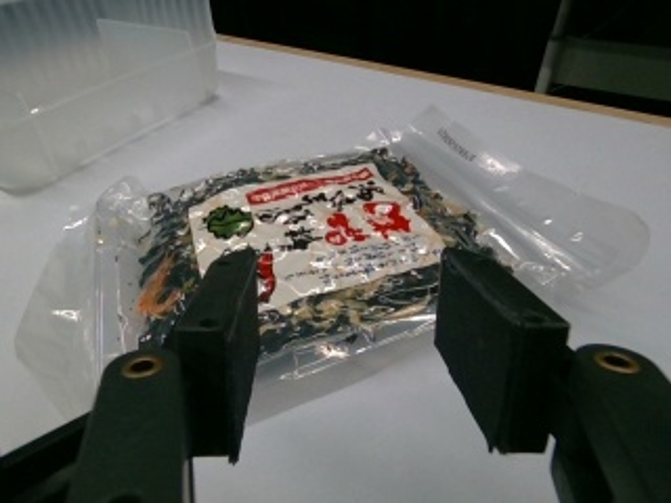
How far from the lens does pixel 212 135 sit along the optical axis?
1.204ft

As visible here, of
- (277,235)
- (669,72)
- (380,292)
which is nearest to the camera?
(380,292)

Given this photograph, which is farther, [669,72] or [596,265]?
[669,72]

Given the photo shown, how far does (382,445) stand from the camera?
166 millimetres

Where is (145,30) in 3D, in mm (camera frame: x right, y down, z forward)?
(-171, -200, 399)

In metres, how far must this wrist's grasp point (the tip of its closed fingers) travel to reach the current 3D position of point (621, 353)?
0.059

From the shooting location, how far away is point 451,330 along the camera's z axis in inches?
3.67

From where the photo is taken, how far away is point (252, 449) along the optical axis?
16.4cm

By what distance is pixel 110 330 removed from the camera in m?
0.210

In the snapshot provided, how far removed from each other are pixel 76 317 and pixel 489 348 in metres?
0.206

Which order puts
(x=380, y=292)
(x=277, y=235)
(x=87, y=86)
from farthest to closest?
(x=87, y=86) → (x=277, y=235) → (x=380, y=292)

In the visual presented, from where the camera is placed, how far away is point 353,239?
231 millimetres

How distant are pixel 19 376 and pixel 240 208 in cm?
13.1

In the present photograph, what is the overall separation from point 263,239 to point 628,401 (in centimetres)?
18.9

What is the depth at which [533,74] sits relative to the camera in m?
2.050

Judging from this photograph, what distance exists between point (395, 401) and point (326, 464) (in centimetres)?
3.7

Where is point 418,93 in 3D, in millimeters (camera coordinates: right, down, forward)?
(77, -148, 431)

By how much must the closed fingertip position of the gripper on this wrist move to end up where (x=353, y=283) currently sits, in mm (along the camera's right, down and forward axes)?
(6, 8, 95)

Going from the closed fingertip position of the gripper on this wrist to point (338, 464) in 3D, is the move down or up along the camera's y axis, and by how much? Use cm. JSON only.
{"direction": "down", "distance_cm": 6.8}

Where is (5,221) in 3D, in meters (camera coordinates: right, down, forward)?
(-0.213, -0.020, 0.281)

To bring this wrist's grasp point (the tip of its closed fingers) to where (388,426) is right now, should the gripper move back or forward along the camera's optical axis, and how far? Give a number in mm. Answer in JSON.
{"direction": "forward", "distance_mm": 59}

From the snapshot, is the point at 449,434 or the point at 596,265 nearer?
the point at 449,434

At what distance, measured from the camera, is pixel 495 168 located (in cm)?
30.6

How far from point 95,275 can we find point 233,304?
0.194 metres

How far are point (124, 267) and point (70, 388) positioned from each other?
7.5cm

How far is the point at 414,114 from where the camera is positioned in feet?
1.298

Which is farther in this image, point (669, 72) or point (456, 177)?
point (669, 72)
